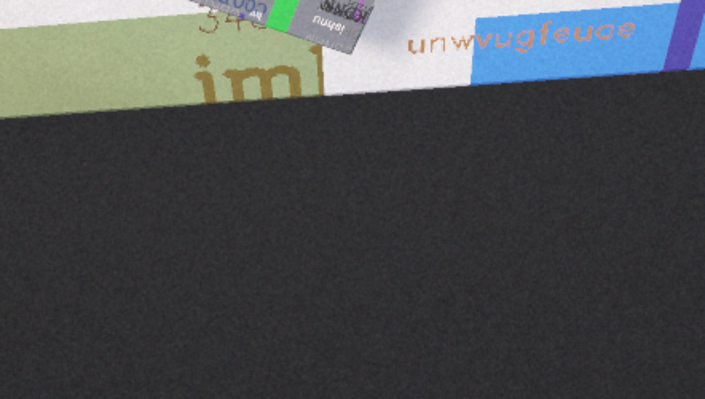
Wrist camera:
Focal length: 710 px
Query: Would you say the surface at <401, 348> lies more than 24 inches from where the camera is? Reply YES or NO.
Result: YES.
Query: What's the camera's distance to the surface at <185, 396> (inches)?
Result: 51.2
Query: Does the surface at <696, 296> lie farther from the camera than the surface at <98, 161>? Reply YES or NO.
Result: YES.
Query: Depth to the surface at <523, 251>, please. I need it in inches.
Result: 44.6
